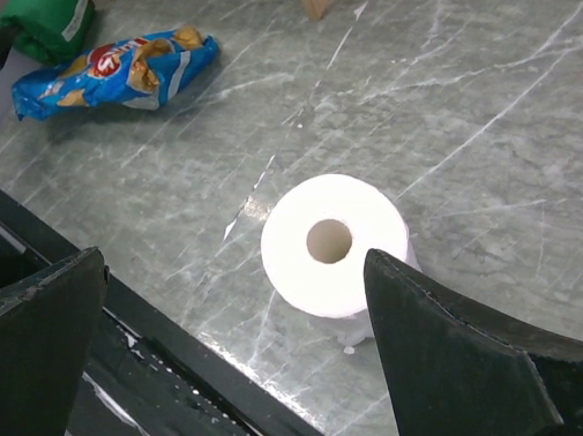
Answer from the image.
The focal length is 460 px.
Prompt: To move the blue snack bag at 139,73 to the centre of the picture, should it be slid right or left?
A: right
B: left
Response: A

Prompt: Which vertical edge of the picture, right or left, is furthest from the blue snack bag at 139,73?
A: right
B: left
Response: A

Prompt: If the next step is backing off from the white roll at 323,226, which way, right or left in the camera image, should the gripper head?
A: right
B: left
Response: B

